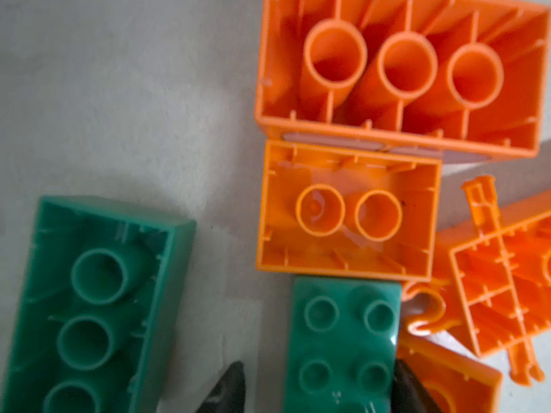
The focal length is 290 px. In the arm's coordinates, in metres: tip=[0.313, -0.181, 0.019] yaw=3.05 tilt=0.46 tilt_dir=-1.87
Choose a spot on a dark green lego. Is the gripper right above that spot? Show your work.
Dark green lego: at (342, 316)
Where the gripper would land: (314, 373)
Gap right in the image ≈ 0.006 m
Gap up in the image ≈ 0.023 m
Image right, in the arm's axes = (cos(yaw), sin(yaw)) = (cos(3.05), sin(3.05)) = (-0.996, 0.091)
Image up, in the arm's axes = (-sin(yaw), cos(yaw)) = (-0.091, -0.996)
Move = gap right × image right + gap up × image up = 0.006 × (-0.996, 0.091) + 0.023 × (-0.091, -0.996) = (-0.008, -0.022) m
Goal = tip + move = (0.313, -0.181) + (-0.008, -0.022) = (0.305, -0.203) m
Length of the move = √((-0.008)² + (-0.022)²) = 0.023 m
Lined up (within 0.02 m)? 0.023 ≥ 0.02, so no
